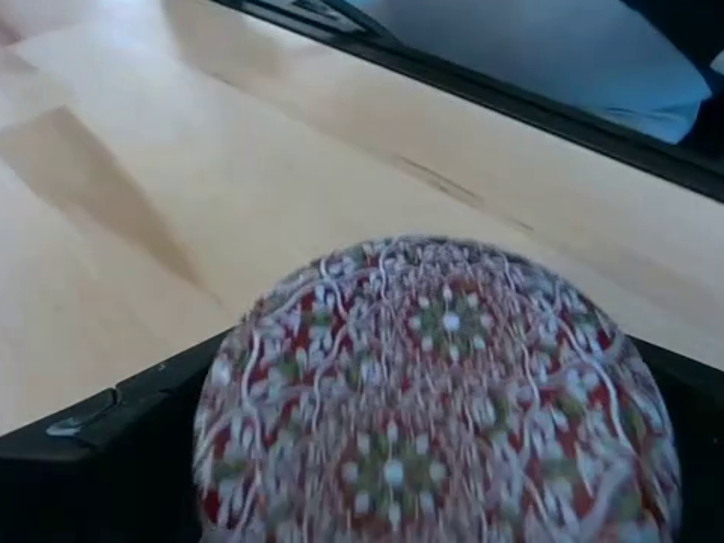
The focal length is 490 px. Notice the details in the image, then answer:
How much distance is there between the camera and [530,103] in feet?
0.669

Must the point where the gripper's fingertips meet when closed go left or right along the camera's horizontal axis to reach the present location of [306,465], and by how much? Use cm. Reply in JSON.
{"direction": "left", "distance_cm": 2.2}

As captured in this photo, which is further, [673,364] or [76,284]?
[76,284]

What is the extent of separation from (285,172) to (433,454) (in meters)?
0.129

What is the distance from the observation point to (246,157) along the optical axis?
0.595 feet

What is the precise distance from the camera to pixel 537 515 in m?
0.061

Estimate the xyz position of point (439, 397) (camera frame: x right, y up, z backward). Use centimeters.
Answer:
(1.2, -1.9, -7.3)

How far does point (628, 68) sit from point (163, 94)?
49.1cm

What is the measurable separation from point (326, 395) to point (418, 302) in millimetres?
24

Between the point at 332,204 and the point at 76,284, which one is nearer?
the point at 76,284

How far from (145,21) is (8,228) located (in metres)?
0.165

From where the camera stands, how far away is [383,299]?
0.087 metres

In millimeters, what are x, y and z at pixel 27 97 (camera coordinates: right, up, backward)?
(-143, 75, -214)

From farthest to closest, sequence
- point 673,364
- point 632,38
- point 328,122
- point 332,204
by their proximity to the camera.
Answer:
point 632,38 > point 328,122 > point 332,204 > point 673,364

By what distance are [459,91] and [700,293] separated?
0.413ft

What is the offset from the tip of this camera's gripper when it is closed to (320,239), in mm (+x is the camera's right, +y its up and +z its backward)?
(-27, 30, -43)

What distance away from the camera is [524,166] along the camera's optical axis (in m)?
0.175

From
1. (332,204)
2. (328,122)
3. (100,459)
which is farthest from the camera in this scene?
(328,122)

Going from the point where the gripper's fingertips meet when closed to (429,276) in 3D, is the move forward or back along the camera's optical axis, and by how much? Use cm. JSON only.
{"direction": "back", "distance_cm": 1.9}

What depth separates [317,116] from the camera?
0.656 ft

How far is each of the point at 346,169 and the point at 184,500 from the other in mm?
123

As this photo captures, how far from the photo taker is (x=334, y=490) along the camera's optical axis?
6.5 cm

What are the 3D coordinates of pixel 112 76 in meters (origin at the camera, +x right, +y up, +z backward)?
(-0.114, 0.089, -0.227)

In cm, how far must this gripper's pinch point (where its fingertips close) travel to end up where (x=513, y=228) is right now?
6.5

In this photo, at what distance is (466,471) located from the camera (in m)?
0.065

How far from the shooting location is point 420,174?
0.569 ft

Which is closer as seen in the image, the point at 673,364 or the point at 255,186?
the point at 673,364
